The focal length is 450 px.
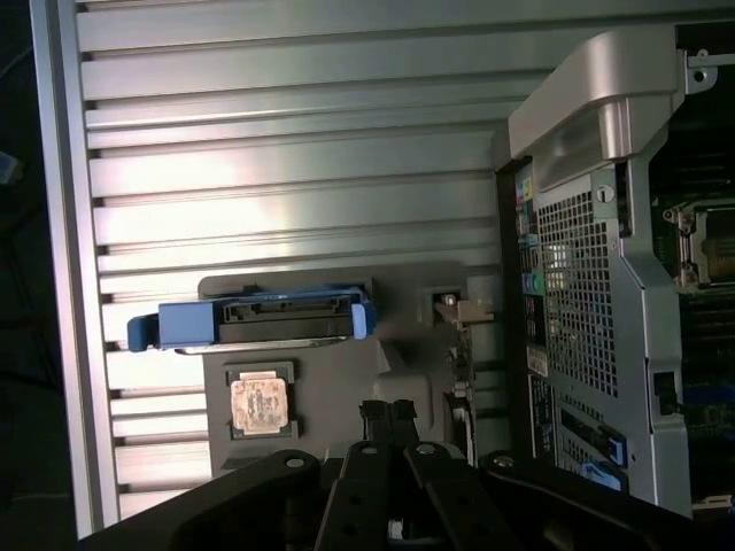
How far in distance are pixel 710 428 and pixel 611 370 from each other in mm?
203

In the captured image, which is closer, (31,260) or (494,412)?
(494,412)

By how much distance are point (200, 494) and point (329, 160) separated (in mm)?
316

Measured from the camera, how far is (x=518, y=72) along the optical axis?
14.62 inches

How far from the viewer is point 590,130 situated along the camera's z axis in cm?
22.8

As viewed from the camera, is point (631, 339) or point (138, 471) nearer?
point (631, 339)

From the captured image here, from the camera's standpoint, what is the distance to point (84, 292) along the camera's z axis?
37.1 centimetres

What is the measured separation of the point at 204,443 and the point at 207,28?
0.343 meters

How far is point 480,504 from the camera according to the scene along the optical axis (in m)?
0.083

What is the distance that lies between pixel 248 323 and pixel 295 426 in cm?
16.6

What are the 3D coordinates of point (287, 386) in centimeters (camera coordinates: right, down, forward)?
(-6.2, 8.3, 35.5)

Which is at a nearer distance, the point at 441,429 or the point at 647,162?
the point at 647,162

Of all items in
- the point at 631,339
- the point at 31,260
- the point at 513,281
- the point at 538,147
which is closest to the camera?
the point at 631,339

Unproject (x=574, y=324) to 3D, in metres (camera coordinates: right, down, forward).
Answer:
(0.128, 0.026, 0.276)

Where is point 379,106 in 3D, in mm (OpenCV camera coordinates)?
(11, -144, 371)

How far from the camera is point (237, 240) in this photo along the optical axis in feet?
1.217

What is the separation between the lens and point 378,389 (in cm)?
23.1

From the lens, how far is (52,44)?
1.218 ft

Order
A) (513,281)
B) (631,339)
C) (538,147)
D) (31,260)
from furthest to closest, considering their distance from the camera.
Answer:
1. (31,260)
2. (513,281)
3. (538,147)
4. (631,339)

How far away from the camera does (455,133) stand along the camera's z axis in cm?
37.2

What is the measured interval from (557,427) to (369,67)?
329mm

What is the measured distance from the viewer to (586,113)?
8.82 inches

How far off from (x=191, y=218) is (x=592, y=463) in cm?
33.3
